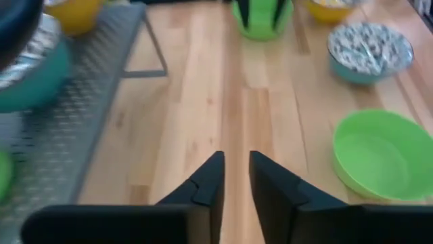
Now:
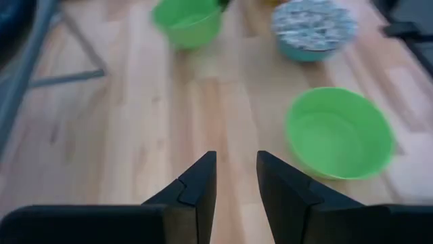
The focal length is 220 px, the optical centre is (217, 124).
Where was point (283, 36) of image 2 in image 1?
[339, 57]
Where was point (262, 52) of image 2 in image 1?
[313, 69]
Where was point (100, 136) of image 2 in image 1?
[159, 127]
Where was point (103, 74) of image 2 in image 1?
[165, 74]
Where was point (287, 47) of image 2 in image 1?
[341, 67]
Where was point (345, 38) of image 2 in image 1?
[400, 64]
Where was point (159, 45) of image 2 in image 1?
[216, 53]
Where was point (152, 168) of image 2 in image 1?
[202, 162]
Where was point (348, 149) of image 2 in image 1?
[394, 172]
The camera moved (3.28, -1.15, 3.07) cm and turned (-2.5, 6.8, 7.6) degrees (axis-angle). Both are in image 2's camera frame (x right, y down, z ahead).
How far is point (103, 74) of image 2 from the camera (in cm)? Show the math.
Same point in image 1: (165, 74)
Lens distortion: small
With the camera's turn undone = (165, 74) rotated by (2.5, -6.8, -7.6) degrees = (129, 71)
Shift in x = 129 − 103 = 26 px
Pixels from centre = 129 − 217 = -88 px
Depth = (focal length × move right − pixels from centre × move ahead) ÷ shift = (220 × 3.28 − (-88) × 3.07) ÷ 26 = (721.6 − (-270.16)) ÷ 26 = 991.76 ÷ 26 = 38.1 cm
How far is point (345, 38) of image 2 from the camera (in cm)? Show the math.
Same point in image 1: (400, 64)
Lens distortion: small
With the camera's turn undone = (400, 64) rotated by (2.5, -6.8, -7.6) degrees = (353, 38)
Shift in x = 353 − 345 = 8 px, too small to triangulate
Depth by eye ≈ 31.3 cm
